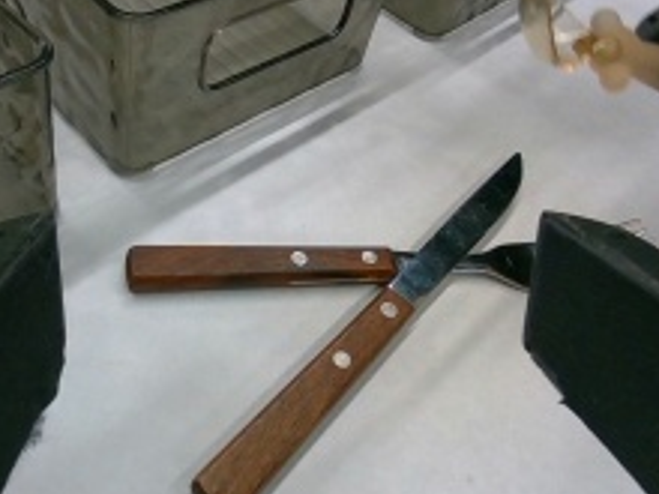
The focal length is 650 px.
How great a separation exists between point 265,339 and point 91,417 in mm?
63

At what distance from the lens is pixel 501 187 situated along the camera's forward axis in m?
0.29

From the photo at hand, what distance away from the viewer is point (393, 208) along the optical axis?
0.28 meters

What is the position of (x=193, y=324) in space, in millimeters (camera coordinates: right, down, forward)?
(-48, 27, 223)

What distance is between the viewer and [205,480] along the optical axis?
18.4cm

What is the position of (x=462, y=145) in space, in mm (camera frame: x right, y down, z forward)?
(62, -49, 315)

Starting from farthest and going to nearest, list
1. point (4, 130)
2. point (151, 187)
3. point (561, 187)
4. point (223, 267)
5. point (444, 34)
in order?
point (444, 34), point (561, 187), point (151, 187), point (223, 267), point (4, 130)

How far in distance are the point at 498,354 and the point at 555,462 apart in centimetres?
3.9

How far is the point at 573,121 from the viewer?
13.66 inches

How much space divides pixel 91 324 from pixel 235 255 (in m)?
0.06

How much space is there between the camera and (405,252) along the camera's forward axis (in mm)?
258

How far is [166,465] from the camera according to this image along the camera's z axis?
192mm

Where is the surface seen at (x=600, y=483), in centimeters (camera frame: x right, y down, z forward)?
(8.6, 7.5, 22.6)

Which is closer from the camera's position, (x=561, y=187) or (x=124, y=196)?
(x=124, y=196)

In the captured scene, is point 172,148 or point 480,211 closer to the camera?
point 172,148

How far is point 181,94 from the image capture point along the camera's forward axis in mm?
237

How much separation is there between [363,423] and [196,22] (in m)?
0.14

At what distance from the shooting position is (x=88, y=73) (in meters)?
0.23

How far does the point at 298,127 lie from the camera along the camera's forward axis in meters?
0.30

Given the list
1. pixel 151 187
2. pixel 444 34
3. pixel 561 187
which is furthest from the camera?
pixel 444 34

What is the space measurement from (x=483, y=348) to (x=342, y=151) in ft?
0.34

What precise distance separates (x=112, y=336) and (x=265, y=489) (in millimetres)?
69

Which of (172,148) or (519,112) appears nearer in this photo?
(172,148)
